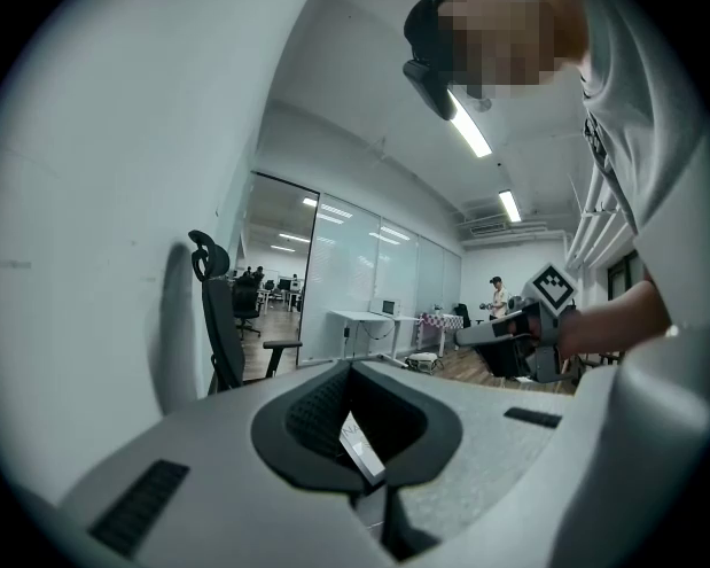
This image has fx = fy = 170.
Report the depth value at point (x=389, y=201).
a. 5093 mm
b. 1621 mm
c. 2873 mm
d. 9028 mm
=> c
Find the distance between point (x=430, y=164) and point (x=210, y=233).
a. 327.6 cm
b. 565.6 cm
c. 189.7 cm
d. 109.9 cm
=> a
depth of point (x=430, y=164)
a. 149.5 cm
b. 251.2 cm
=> b
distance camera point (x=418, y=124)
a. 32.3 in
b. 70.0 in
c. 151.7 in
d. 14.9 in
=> b
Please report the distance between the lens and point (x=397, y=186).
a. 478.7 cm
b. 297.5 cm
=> b
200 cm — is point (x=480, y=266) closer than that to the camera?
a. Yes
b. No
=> b
